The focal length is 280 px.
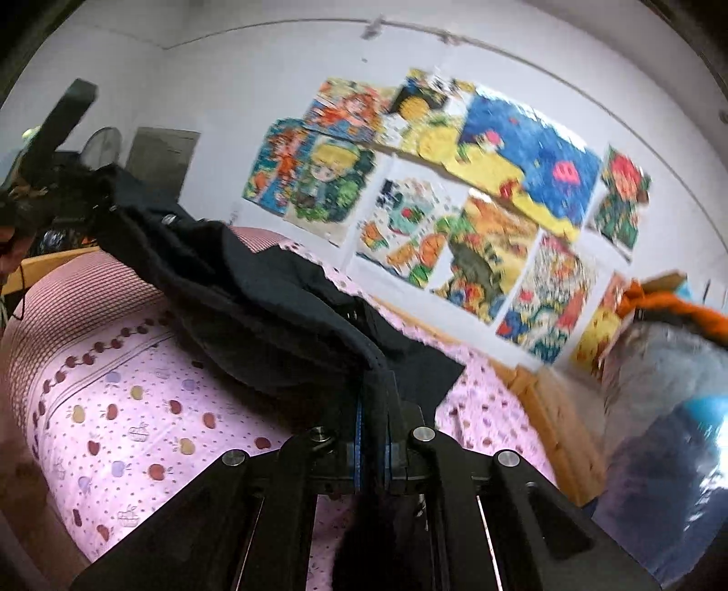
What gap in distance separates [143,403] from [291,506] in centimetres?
30.0

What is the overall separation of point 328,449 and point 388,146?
94.0cm

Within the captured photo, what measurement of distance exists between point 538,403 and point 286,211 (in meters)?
1.059

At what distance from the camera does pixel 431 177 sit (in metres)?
0.810

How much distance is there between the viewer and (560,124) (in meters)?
0.626

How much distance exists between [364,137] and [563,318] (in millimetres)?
909

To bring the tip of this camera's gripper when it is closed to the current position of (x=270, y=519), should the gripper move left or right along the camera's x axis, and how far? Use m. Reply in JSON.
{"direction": "left", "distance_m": 0.022}

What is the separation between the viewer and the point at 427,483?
0.065m

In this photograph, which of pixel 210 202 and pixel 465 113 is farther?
pixel 210 202

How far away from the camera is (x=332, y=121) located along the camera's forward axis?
848 mm

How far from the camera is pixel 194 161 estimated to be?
1.070 m

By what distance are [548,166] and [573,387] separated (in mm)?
716

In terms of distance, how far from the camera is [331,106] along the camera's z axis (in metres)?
0.836

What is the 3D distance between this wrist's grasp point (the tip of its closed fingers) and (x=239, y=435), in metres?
0.237

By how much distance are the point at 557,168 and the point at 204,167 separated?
1.470 metres

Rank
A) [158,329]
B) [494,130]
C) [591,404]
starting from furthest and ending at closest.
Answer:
[494,130] > [591,404] > [158,329]

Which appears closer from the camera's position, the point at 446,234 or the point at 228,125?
the point at 446,234

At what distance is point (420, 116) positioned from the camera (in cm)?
75.1

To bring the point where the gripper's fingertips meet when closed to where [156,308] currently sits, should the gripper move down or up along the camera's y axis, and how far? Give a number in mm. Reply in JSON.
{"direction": "up", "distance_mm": 34}

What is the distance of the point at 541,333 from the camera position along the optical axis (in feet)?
2.645

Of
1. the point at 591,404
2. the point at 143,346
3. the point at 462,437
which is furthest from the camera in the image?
the point at 591,404

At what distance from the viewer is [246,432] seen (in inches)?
11.29

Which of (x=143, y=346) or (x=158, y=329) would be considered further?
(x=158, y=329)

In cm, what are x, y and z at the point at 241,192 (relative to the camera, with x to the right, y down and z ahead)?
(-52.3, -47.7, 102.0)

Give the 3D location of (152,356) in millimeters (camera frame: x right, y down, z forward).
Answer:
(-285, 66, 288)

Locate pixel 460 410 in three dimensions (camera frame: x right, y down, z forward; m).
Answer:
(0.174, 0.192, 0.476)

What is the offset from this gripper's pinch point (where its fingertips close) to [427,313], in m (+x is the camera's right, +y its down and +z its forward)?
(0.198, -0.014, 0.780)
